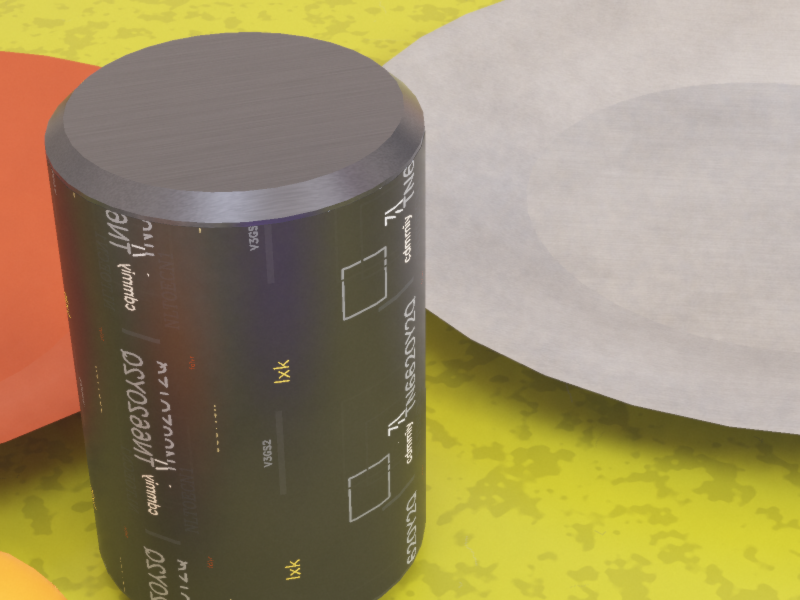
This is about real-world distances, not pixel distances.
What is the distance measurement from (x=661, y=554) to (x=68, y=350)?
160 millimetres

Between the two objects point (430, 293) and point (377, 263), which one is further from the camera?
point (430, 293)

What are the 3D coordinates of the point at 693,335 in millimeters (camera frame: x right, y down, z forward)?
(76, 9, 470)

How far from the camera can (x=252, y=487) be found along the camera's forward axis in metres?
0.358

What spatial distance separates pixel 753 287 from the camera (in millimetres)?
489

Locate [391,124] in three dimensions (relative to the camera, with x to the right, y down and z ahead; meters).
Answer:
(-0.002, -0.033, 0.345)

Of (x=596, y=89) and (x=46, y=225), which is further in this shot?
(x=596, y=89)

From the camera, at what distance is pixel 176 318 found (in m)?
0.337

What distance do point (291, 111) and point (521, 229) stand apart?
172 millimetres

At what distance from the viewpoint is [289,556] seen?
37.0 centimetres

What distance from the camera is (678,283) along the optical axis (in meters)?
0.491

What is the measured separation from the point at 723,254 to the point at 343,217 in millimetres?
198

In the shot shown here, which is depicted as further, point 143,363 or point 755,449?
point 755,449

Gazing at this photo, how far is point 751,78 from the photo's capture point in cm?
58.9

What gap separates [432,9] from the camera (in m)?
0.646

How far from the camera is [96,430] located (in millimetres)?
370

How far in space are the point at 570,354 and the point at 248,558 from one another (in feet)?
0.364
